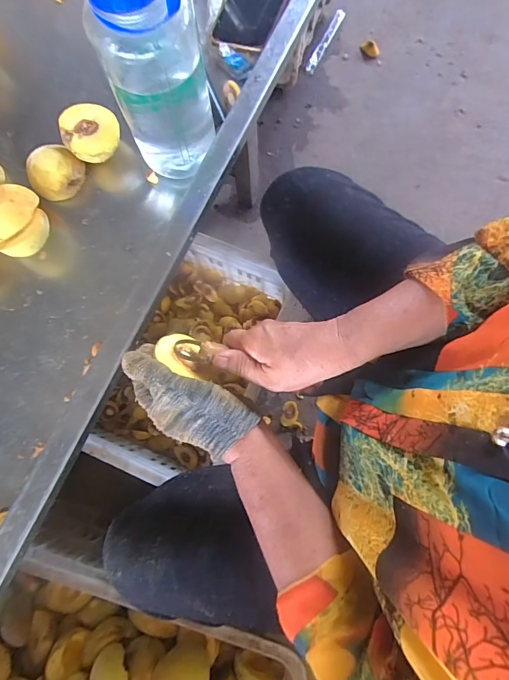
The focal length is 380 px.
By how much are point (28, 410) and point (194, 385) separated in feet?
0.760

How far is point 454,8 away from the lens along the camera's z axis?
37.56 inches

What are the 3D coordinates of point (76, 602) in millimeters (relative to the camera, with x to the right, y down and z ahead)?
(-254, 374, 544)

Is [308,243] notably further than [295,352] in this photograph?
Yes

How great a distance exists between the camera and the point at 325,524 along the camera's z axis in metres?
0.309

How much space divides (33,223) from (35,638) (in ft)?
1.848

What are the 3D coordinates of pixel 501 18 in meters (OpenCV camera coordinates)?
(0.622, -0.809, 0.964)

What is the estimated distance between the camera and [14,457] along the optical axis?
40.8 cm

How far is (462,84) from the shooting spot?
36.23 inches

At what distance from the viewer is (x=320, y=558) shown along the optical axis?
28.5 cm

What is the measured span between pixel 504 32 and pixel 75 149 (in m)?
1.101

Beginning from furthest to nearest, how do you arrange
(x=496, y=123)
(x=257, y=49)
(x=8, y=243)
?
1. (x=496, y=123)
2. (x=257, y=49)
3. (x=8, y=243)

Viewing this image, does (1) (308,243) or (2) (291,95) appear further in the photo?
(2) (291,95)

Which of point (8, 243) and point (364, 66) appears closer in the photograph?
point (8, 243)

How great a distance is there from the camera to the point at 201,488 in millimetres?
442

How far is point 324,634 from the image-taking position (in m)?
0.263

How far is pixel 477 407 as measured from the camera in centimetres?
21.8

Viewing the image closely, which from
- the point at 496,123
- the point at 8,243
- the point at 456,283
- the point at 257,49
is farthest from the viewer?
the point at 496,123

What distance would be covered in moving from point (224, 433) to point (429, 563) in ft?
0.528

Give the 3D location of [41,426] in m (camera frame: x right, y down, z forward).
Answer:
(-0.230, 0.094, 0.414)

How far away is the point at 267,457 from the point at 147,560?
0.196m

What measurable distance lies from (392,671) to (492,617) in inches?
4.28

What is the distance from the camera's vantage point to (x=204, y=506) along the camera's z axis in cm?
42.1
